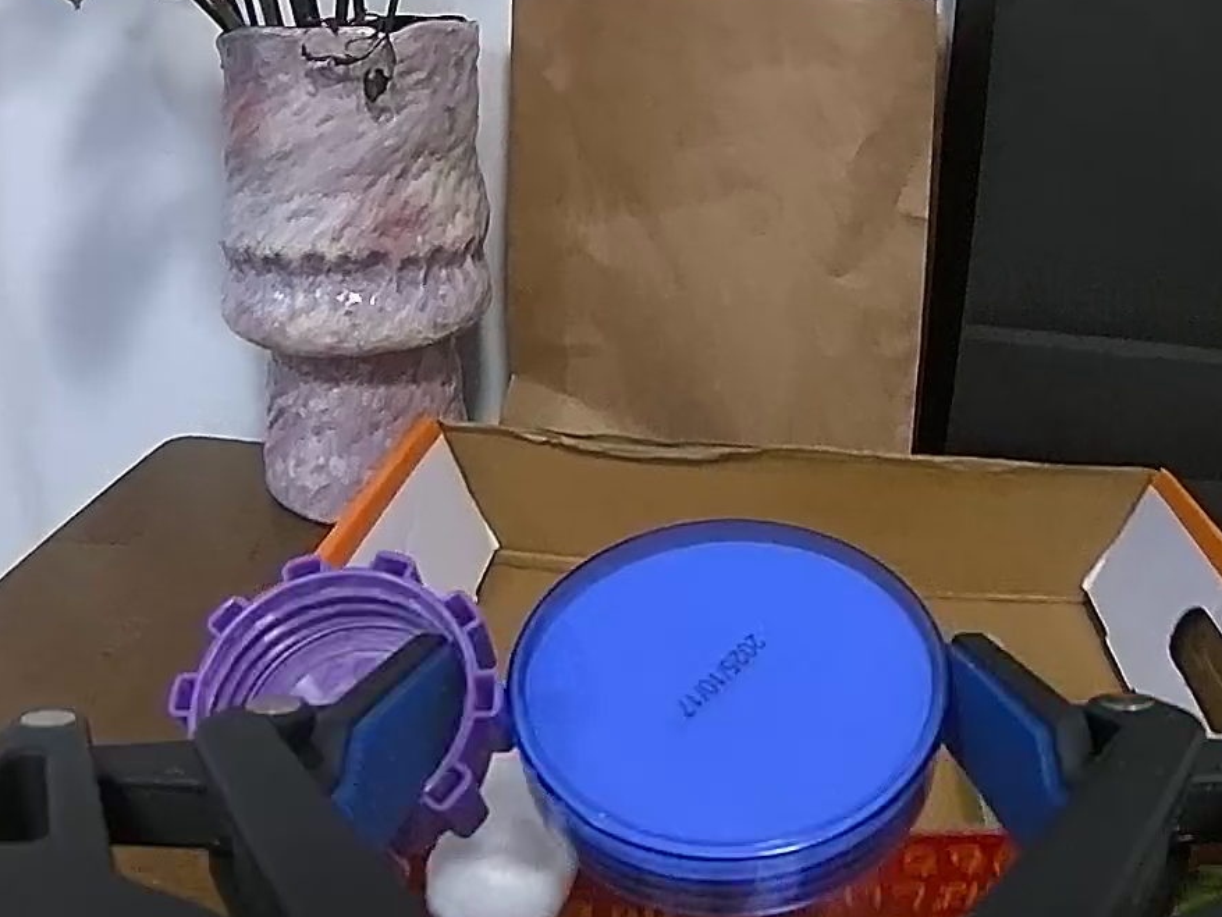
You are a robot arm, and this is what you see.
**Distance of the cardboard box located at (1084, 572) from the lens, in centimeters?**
Around 45.0 cm

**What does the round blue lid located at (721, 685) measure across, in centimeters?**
Around 6.2 cm

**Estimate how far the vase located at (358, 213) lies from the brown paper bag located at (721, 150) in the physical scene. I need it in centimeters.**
Around 16.4 cm

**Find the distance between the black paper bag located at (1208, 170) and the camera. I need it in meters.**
Around 0.402 m

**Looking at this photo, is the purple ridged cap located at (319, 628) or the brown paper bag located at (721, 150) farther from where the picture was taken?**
The brown paper bag

